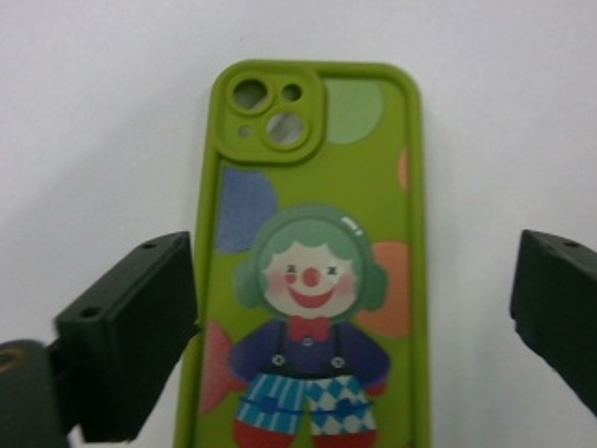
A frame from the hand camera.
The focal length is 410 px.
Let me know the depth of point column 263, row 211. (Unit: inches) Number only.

5.6

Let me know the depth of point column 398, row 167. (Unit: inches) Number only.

5.6

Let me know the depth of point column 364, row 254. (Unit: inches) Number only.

5.3

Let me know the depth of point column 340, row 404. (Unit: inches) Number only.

4.9

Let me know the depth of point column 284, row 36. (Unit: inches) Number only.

6.7

